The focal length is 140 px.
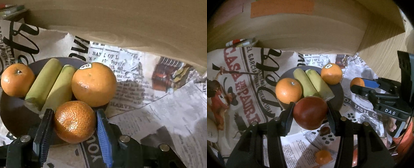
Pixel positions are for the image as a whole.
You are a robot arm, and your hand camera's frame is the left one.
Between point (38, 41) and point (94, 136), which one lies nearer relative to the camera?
point (94, 136)

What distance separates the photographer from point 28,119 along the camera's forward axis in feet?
0.611

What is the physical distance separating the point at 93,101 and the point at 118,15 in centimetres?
18.6

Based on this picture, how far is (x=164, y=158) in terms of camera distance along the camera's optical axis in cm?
6.5

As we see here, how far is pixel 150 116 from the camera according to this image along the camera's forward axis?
0.222 metres

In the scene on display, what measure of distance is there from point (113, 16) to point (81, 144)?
24.7 cm

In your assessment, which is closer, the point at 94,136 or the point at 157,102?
the point at 94,136

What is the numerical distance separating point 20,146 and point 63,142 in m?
0.108

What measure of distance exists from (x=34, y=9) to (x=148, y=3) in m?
0.270

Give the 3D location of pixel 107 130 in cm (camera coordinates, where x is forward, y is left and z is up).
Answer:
(9.1, -0.4, -3.2)

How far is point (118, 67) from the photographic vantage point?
309 millimetres

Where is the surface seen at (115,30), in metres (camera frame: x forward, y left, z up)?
(0.283, -0.030, 0.117)

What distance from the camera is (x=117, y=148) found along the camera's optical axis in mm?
76

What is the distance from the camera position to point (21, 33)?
0.228 m

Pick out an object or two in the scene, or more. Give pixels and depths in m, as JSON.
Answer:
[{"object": "mandarin", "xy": [74, 122], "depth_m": 0.098}, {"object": "plate", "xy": [11, 115], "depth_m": 0.180}]

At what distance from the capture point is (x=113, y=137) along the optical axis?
83 mm

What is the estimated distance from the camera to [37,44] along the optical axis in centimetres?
26.6

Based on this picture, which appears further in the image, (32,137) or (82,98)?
(82,98)
